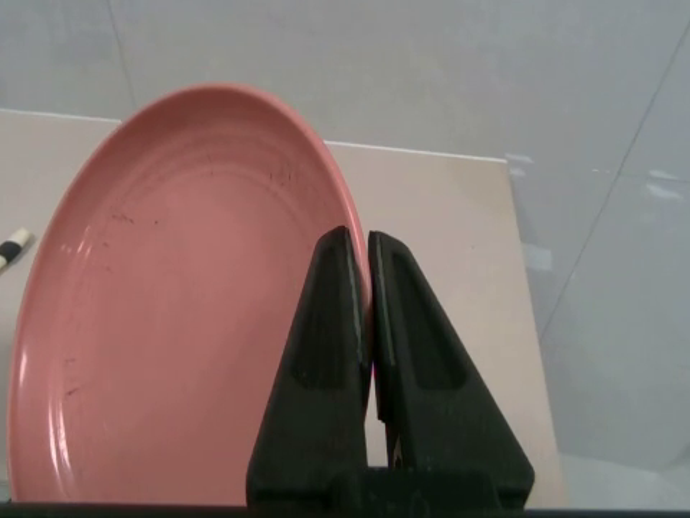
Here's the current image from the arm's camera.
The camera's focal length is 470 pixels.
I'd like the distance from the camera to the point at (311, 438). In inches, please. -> 2.7 in
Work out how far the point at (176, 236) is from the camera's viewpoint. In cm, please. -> 16.8 cm
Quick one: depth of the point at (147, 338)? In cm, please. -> 16.7 cm
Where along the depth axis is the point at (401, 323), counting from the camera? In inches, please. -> 3.6 in
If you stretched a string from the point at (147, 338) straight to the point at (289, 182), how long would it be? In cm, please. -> 7.9 cm
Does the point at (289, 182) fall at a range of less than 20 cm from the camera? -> Yes
